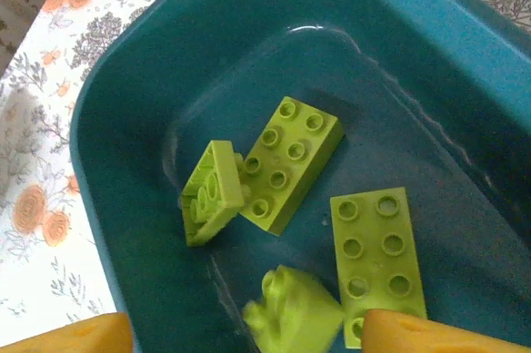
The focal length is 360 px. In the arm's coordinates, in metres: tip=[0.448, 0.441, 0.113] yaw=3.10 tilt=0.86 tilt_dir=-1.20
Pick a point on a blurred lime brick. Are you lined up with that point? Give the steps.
Blurred lime brick: at (294, 321)
Going straight down, the gripper lands at: (299, 323)
Offset right in the image ~ -0.002 m
Offset up in the image ~ 0.001 m
Image right, in the arm's axes = (cos(yaw), sin(yaw)) = (cos(3.10), sin(3.10)) = (-0.999, 0.042)
Image up, in the arm's axes = (-sin(yaw), cos(yaw)) = (-0.042, -0.999)
Move = offset right * image right + offset up * image up = -0.002 * (-0.999, 0.042) + 0.001 * (-0.042, -0.999) = (0.002, -0.001) m
Target = tip + move = (0.448, 0.441) + (0.002, -0.001) = (0.450, 0.440) m
Length of the move = sqrt(0.002**2 + (-0.001)**2) = 0.002 m
Lined up (within 0.02 m)? 0.002 < 0.02, so yes
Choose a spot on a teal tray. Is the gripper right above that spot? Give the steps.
Teal tray: at (113, 112)
Going straight down, the gripper lands at: (299, 323)
Offset right in the image ~ -0.093 m
Offset up in the image ~ 0.109 m
Image right, in the arm's axes = (cos(yaw), sin(yaw)) = (cos(3.10), sin(3.10)) = (-0.999, 0.042)
Image up, in the arm's axes = (-sin(yaw), cos(yaw)) = (-0.042, -0.999)
Move = offset right * image right + offset up * image up = -0.093 * (-0.999, 0.042) + 0.109 * (-0.042, -0.999) = (0.088, -0.113) m
Target = tip + move = (0.448, 0.441) + (0.088, -0.113) = (0.536, 0.328) m
Length of the move = sqrt(0.088**2 + (-0.113)**2) = 0.143 m
Lined up (within 0.02 m)? 0.143 >= 0.02, so no
